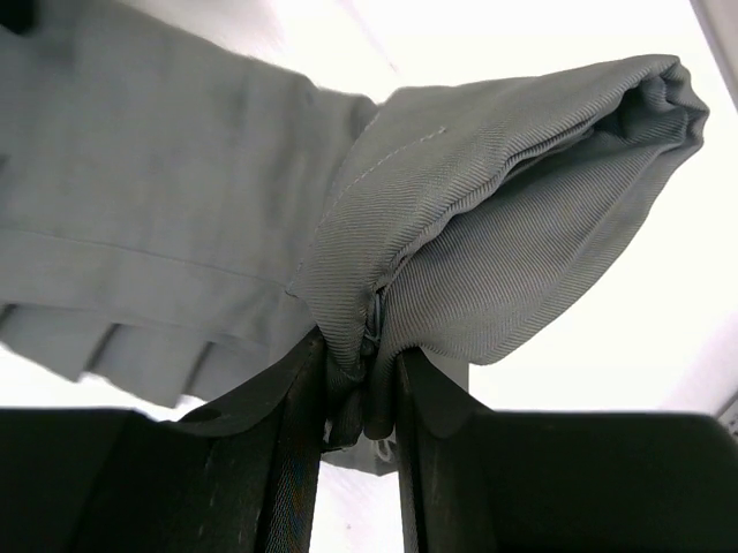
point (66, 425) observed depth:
33 millimeters
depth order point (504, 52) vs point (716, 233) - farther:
point (716, 233)
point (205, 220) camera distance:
273 millimeters
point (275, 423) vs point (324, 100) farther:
point (324, 100)
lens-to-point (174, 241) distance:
267 millimeters
